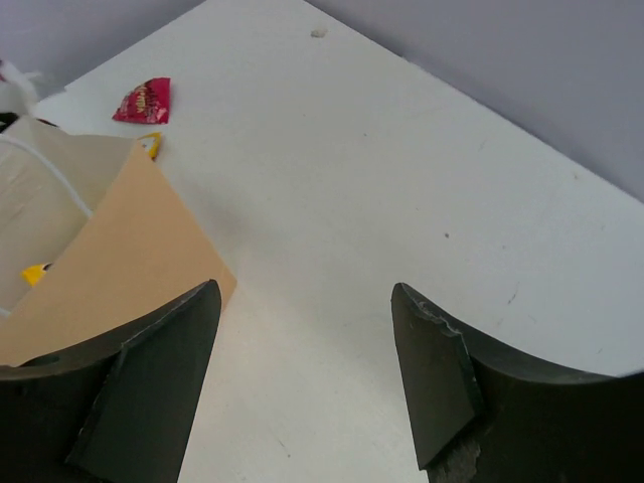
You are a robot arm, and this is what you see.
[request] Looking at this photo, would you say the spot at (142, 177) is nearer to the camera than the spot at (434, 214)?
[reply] Yes
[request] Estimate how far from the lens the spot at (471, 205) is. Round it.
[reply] 21 in
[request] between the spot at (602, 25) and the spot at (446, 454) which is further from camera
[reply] The spot at (602, 25)
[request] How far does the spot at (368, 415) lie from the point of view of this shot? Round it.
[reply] 17 in
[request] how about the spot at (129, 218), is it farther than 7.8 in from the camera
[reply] Yes
